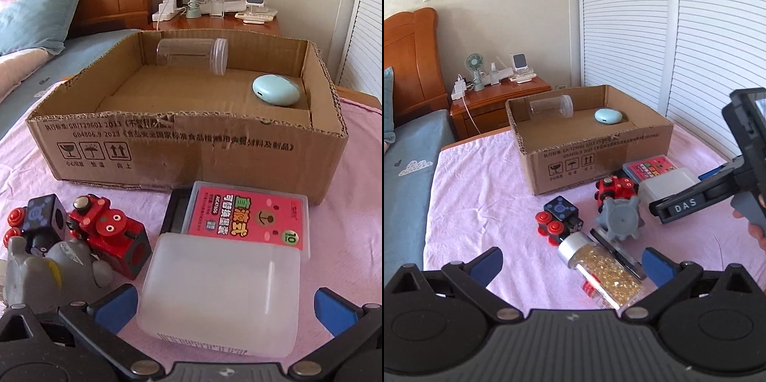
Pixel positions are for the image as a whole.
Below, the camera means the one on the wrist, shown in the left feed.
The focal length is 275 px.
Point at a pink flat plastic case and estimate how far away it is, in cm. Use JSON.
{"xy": [251, 218], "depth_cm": 19.2}
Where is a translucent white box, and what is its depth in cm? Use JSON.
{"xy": [221, 296], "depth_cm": 13.8}
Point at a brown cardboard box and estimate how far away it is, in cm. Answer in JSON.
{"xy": [181, 148], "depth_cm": 18.7}
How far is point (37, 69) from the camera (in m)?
0.64
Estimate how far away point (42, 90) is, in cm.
54.9
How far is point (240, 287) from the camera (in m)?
0.14
